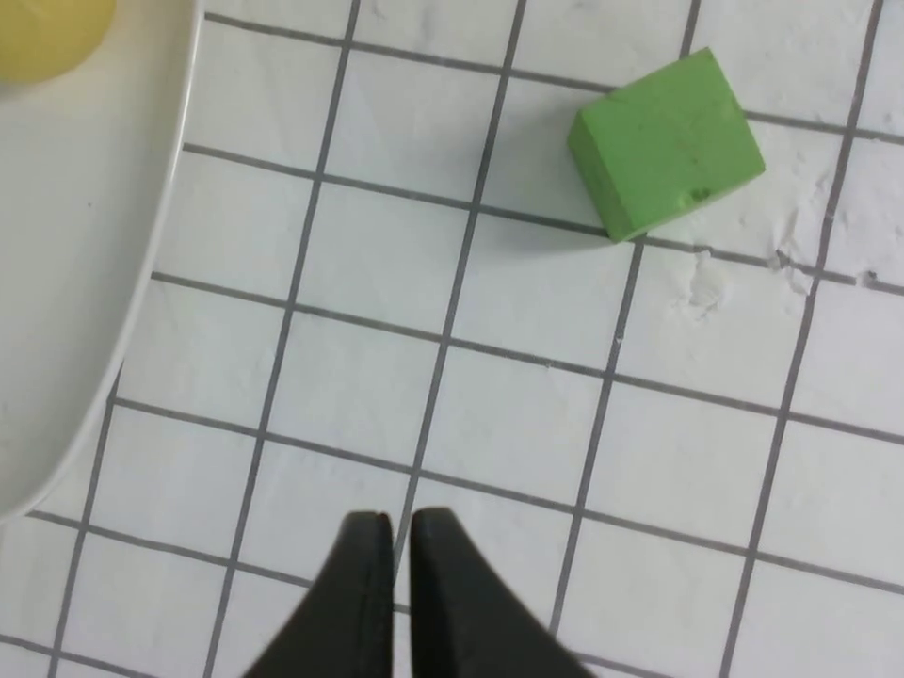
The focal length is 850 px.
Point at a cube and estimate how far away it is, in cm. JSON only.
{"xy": [663, 144], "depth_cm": 21.2}
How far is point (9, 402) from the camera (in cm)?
26.4
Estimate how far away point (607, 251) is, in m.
0.249
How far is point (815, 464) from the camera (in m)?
0.240
